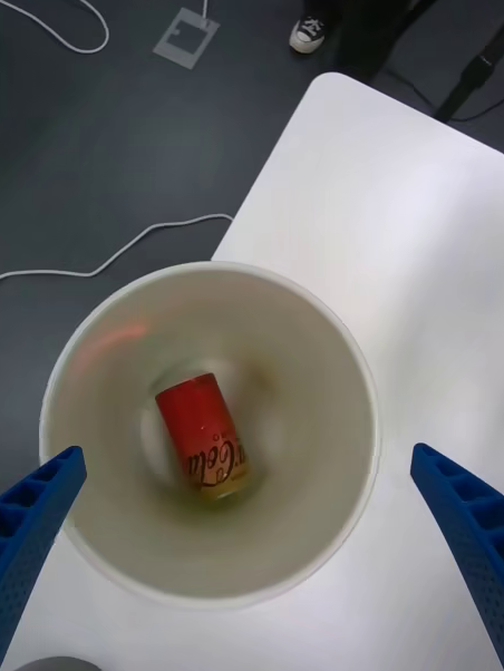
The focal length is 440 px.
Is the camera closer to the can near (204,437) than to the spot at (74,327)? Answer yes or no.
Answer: Yes
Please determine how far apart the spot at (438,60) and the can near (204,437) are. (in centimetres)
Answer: Around 179.9 cm, point to point.
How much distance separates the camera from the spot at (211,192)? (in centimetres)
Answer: About 139.7 cm from the camera.
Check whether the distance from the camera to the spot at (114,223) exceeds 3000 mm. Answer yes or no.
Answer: No
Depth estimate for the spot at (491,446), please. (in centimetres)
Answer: Somewhere near 53.7 cm.
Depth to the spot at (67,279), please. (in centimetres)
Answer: It's about 128.0 cm away.
